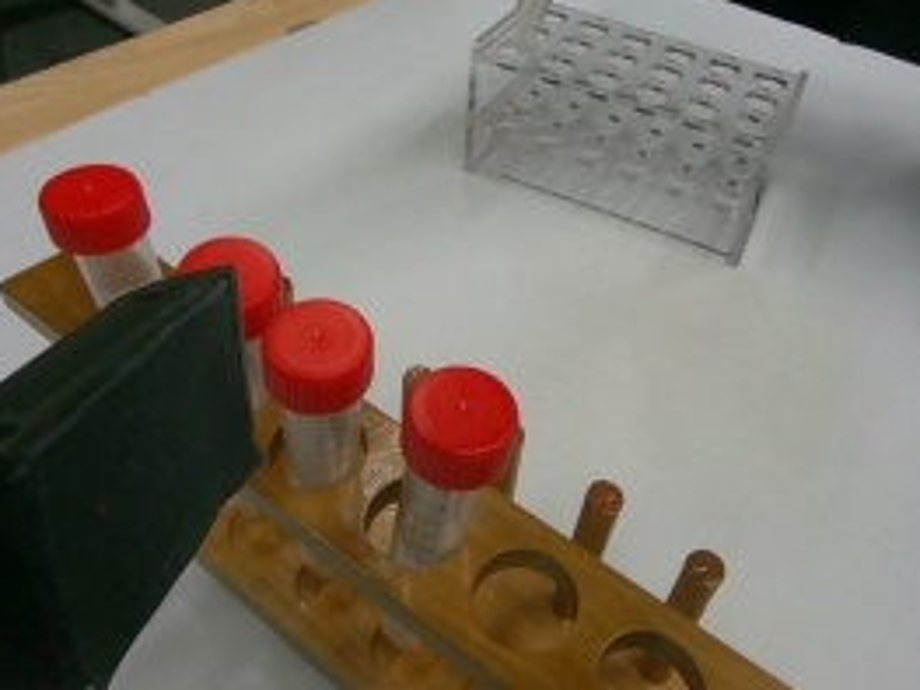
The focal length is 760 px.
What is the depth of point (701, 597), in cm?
17.9
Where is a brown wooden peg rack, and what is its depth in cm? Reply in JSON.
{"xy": [526, 618], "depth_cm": 22.6}
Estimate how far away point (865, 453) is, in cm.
30.4
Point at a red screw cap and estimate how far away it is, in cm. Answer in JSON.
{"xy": [460, 432], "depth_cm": 13.3}
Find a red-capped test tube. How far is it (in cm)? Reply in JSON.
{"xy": [92, 201], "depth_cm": 16.6}
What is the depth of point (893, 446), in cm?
30.7
